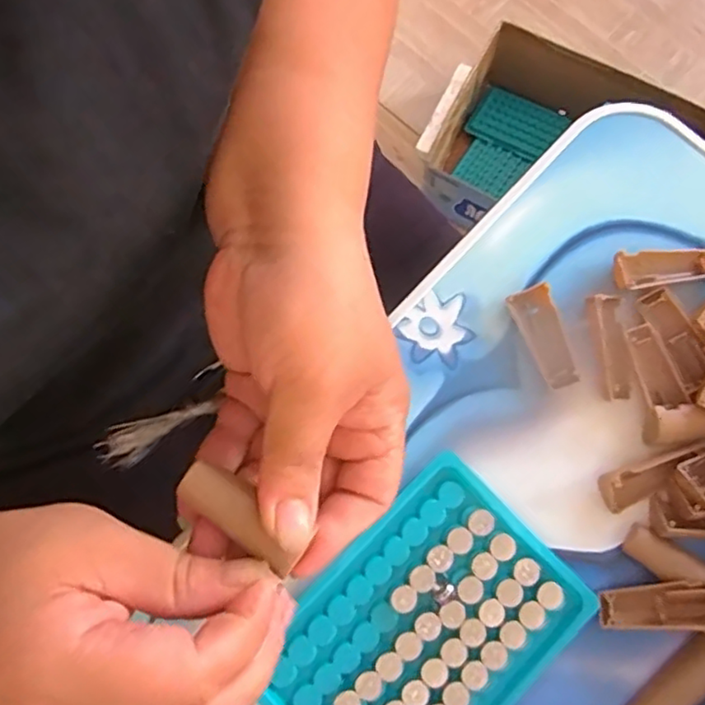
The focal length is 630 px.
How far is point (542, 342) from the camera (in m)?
0.294
